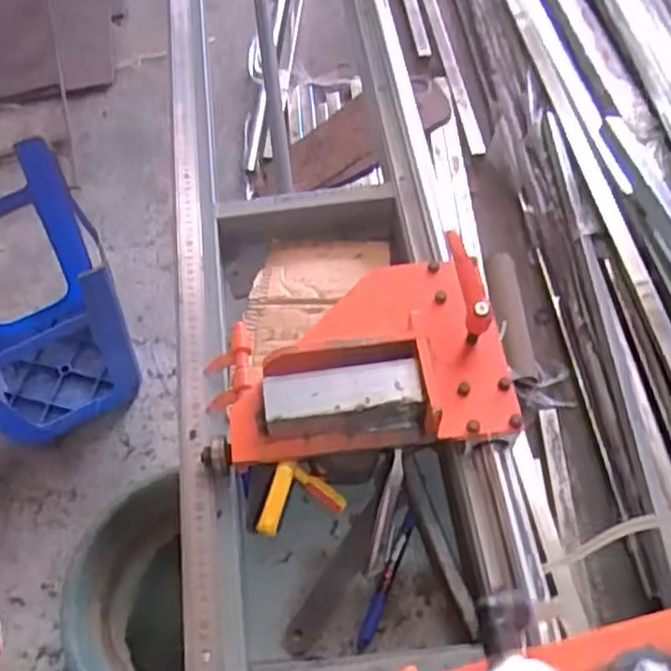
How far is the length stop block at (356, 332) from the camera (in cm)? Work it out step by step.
Edges: (209, 409), (493, 307)
Physical size across the view ≈ 26.8 cm
Size in pixels = √((493 - 209)² + (409 - 307)²) = 302 px
Focal length ≈ 750 px
Distance = focal length × physical size / size in pixels = 750 × 26.8 / 302 = 66.6 cm
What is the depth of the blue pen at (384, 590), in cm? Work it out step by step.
Edges: (411, 513), (360, 654)
Physical size across the view ≈ 13.4 cm
Size in pixels = √((411 - 360)² + (654 - 513)²) = 150 px
Distance = focal length × physical size / size in pixels = 750 × 13.4 / 150 = 67.0 cm
